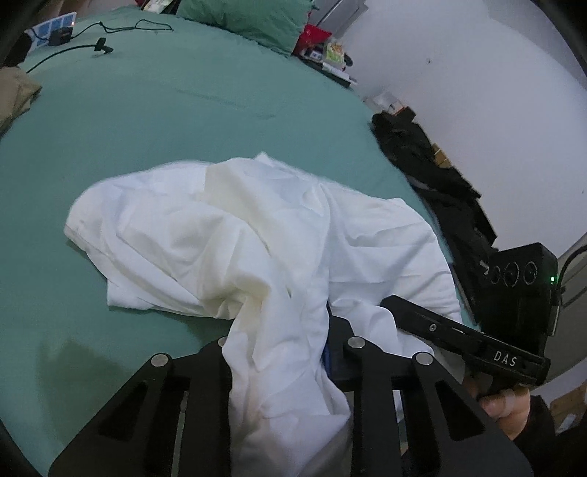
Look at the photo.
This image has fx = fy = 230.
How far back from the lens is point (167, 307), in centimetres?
About 10.0 cm

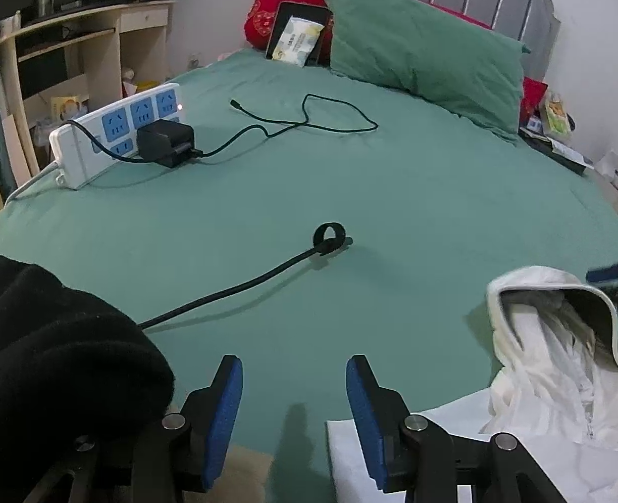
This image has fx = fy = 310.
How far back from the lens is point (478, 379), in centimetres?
About 19.1 cm

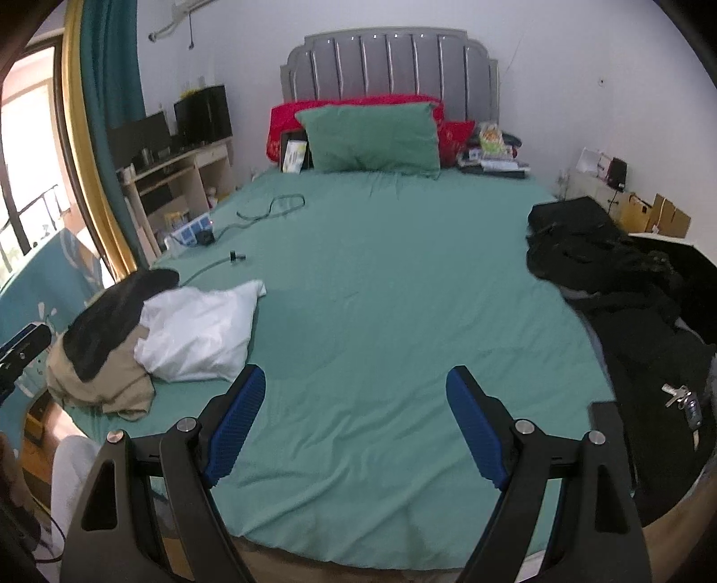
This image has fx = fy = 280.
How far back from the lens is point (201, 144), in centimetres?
About 147.7 cm

